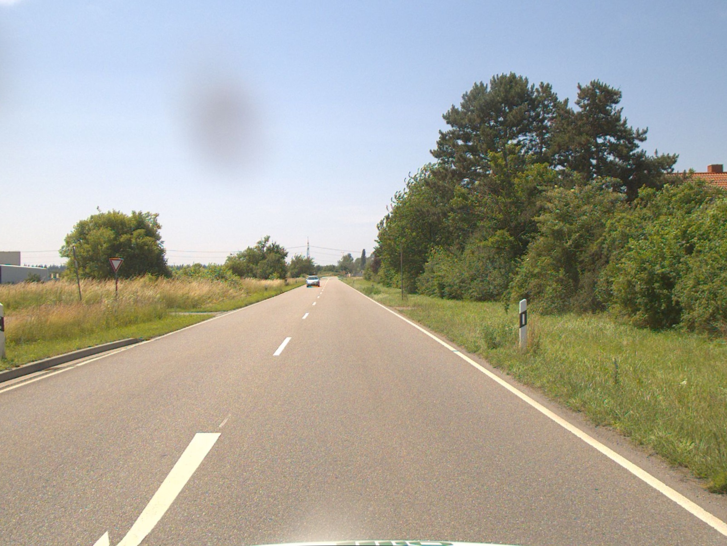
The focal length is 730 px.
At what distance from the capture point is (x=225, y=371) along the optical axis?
11.7 metres

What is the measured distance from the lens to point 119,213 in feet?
161

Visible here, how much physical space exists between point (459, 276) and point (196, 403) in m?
34.3

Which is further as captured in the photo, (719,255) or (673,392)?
(719,255)

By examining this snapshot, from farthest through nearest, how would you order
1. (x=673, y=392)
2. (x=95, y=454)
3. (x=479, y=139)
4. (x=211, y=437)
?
(x=479, y=139) > (x=673, y=392) > (x=211, y=437) > (x=95, y=454)

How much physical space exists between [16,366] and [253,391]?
5278 millimetres

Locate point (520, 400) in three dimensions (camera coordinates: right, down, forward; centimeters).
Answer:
(194, 150, 912)

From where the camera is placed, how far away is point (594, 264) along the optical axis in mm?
24790

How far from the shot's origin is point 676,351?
47.7 feet

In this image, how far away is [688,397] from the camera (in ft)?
29.2

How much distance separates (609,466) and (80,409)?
5963mm

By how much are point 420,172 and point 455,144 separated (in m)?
13.5

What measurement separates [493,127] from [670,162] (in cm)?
2044

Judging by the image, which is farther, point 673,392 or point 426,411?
point 673,392

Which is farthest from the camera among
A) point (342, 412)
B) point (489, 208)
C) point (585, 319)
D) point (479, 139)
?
point (479, 139)

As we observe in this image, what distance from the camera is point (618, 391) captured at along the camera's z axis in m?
8.48

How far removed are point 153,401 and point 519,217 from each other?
28.0 m

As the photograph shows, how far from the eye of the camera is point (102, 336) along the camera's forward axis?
56.6ft

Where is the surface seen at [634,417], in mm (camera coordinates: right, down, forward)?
(2777, 1399, 7539)

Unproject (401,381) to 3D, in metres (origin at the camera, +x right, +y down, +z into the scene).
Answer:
(0.55, 1.50, 10.71)

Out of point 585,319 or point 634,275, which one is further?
point 585,319

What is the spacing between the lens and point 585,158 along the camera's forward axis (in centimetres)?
3545

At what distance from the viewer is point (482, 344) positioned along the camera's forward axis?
1476 centimetres
